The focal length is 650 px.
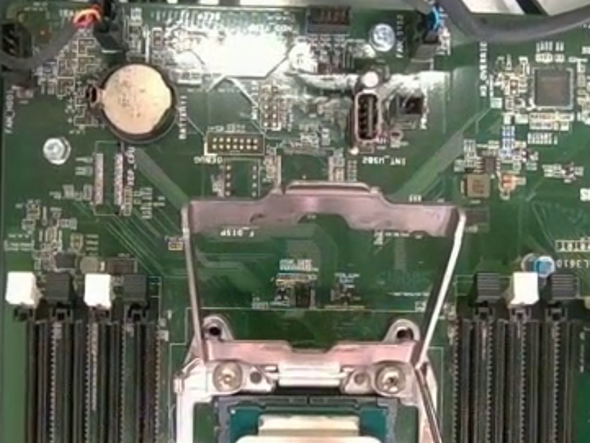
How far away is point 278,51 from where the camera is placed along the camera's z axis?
19.5 centimetres

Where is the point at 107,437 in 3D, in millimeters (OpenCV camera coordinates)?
(-54, 62, 181)

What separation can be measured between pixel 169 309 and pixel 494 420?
3.94 inches

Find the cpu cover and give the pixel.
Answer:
[326, 210]

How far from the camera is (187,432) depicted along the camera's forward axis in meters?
0.18

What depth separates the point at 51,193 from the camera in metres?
0.19

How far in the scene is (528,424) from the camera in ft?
0.61

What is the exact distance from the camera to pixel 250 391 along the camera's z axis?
182 mm

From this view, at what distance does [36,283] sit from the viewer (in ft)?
0.61

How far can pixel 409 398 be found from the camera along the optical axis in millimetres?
185

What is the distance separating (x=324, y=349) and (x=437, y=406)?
0.123ft

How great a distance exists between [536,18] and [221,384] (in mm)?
141

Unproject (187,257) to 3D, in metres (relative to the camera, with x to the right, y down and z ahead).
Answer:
(-0.030, 0.010, 0.183)

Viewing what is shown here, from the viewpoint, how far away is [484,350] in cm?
18.7

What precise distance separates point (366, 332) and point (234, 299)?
0.131 ft
